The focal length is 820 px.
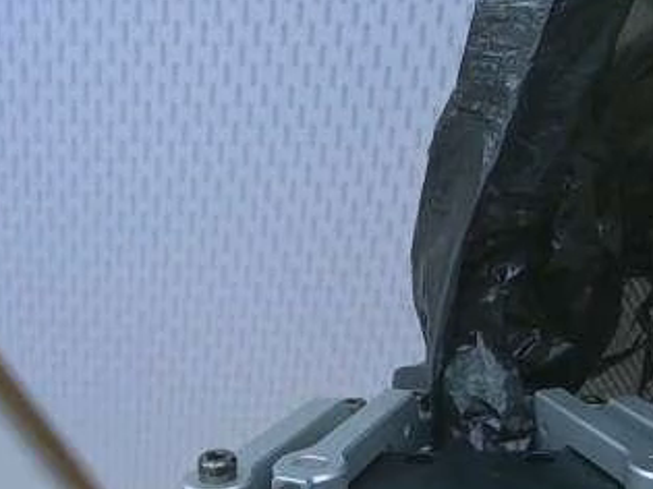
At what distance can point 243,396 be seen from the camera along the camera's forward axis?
0.732 metres

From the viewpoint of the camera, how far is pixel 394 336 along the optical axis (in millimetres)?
668

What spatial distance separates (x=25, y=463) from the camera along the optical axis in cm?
82.9

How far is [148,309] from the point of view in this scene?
712 millimetres

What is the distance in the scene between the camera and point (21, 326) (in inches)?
29.35

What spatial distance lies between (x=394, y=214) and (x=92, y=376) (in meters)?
0.323

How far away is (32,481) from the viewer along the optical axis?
2.748 ft

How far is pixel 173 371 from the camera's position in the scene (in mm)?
736

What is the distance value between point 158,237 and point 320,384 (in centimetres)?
18.0

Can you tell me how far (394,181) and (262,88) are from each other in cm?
11.9

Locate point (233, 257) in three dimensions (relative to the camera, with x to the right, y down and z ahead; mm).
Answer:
(-74, 11, 674)

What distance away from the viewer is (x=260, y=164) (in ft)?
2.071

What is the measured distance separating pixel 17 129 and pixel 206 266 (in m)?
0.180

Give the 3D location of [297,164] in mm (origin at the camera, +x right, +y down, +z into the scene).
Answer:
(-21, -60, 624)

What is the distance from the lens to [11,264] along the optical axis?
71.7cm

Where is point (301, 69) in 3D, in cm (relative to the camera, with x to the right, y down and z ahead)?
(-1.8, -12.6, 59.0)

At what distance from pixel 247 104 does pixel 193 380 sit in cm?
26.0
